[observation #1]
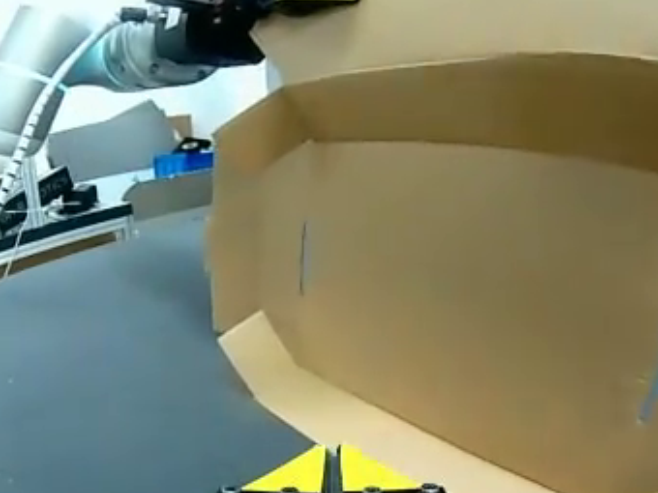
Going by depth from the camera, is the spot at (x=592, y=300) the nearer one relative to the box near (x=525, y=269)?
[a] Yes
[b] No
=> [a]
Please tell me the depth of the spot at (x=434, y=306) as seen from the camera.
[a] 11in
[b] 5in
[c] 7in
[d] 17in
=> [c]
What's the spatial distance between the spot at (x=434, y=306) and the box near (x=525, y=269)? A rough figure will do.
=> 2in
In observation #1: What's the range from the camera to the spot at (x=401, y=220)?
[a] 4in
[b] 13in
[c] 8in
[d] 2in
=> [c]
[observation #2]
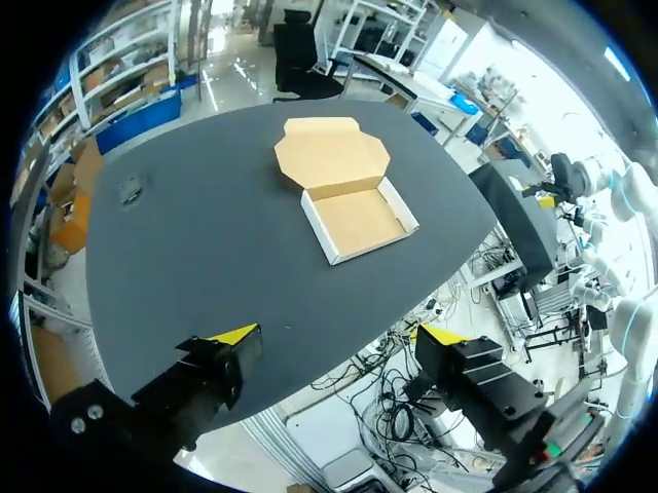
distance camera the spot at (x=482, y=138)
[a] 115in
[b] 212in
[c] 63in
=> [a]
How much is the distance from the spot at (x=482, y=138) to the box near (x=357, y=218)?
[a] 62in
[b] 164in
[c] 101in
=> [b]
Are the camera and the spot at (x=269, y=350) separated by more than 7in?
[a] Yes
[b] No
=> [a]
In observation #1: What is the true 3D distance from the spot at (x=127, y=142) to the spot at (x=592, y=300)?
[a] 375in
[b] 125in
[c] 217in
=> [b]
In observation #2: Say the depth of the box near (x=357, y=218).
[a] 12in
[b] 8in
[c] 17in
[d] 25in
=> [c]
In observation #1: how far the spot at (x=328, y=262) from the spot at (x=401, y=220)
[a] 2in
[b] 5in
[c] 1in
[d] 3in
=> [a]
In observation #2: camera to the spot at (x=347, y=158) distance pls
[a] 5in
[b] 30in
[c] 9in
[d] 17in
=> [d]
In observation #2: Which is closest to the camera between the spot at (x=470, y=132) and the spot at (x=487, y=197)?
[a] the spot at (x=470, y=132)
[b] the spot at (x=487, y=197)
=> [b]
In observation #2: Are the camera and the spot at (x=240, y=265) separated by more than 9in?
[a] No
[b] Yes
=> [b]
